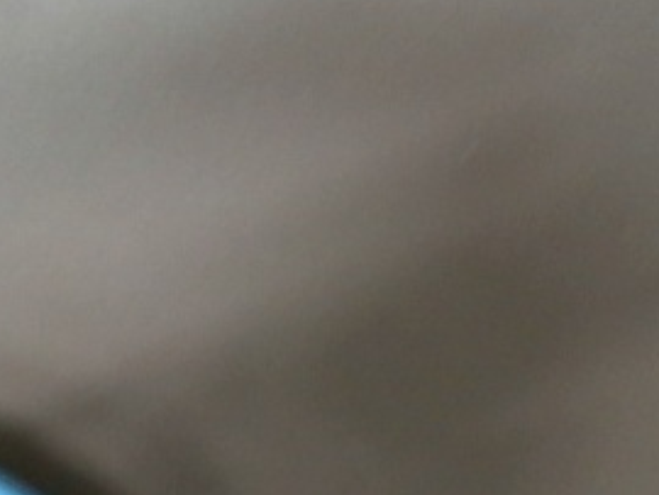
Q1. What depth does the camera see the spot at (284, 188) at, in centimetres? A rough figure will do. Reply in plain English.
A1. The camera is separated from the spot at (284, 188) by 23 centimetres.

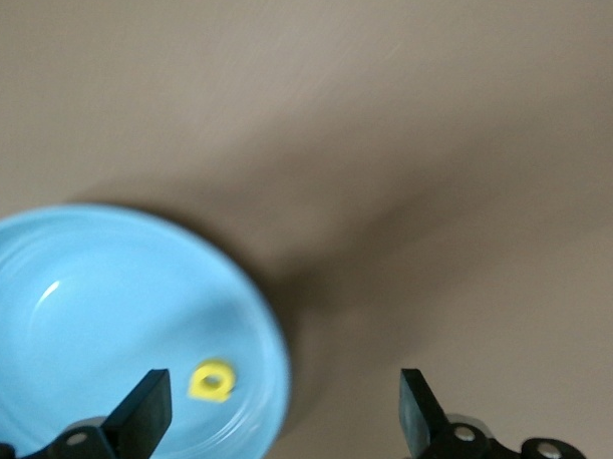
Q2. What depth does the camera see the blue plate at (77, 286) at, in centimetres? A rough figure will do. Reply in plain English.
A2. The camera is separated from the blue plate at (77, 286) by 22 centimetres.

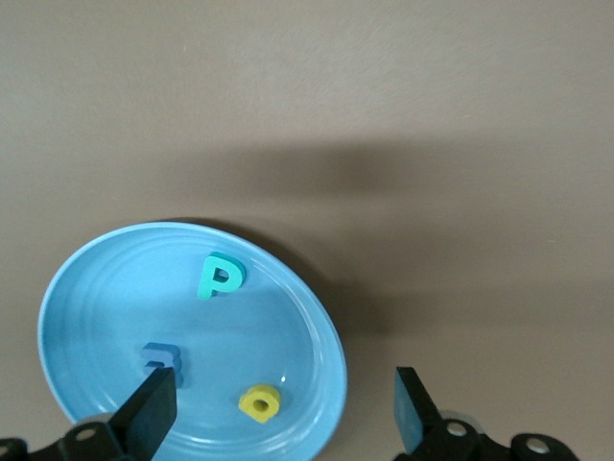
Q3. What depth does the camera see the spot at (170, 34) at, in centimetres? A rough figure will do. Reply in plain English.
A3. The camera is separated from the spot at (170, 34) by 20 centimetres.

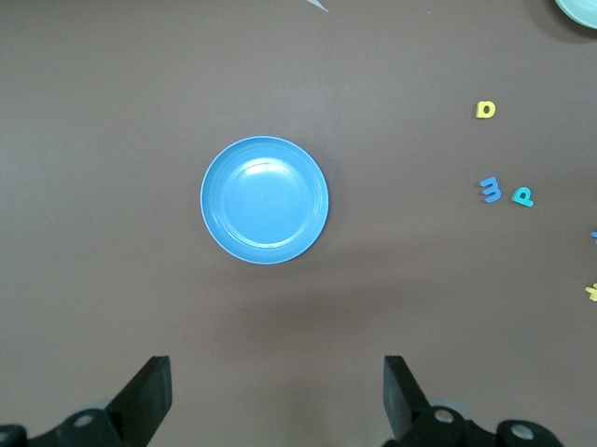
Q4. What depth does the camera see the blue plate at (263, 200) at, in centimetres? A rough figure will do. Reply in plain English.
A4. The camera is separated from the blue plate at (263, 200) by 57 centimetres.

